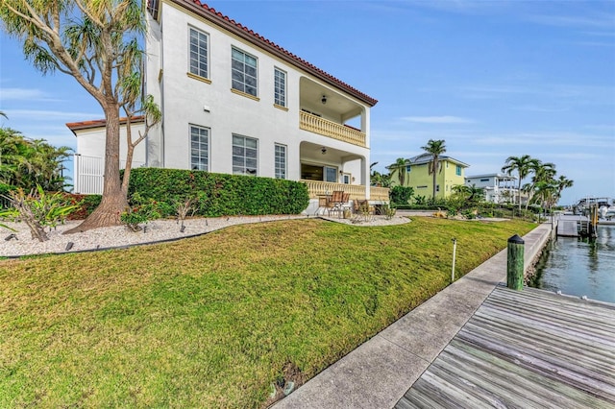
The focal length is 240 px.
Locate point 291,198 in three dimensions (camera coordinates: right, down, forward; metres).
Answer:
(-0.78, -0.31, 11.75)

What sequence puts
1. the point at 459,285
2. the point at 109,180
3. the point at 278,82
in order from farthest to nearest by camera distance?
the point at 278,82, the point at 109,180, the point at 459,285

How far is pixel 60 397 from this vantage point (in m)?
2.01

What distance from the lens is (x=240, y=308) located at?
11.3ft

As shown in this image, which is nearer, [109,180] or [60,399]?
[60,399]

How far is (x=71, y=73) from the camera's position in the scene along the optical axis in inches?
284

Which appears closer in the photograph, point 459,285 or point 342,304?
point 342,304

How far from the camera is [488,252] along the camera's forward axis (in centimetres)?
855

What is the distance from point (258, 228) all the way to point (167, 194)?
11.7 feet

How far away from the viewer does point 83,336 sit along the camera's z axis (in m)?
2.65

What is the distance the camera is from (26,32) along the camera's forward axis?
279 inches

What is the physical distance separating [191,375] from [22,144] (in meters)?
18.3

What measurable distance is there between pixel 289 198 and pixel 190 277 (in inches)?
307

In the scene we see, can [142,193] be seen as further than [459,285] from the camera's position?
Yes

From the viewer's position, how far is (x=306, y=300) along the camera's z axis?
3.88 meters

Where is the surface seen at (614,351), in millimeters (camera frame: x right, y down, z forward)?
(3858, 1854, 2996)

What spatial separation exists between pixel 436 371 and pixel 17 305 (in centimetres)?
523

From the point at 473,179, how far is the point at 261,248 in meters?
74.4

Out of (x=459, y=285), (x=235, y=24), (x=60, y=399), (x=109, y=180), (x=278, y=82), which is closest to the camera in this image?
(x=60, y=399)

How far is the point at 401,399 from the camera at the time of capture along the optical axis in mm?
2256

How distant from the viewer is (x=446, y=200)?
29656 millimetres

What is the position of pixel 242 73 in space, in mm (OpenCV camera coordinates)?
(-3128, -6326, 11500)

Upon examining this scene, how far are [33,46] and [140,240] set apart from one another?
749 cm
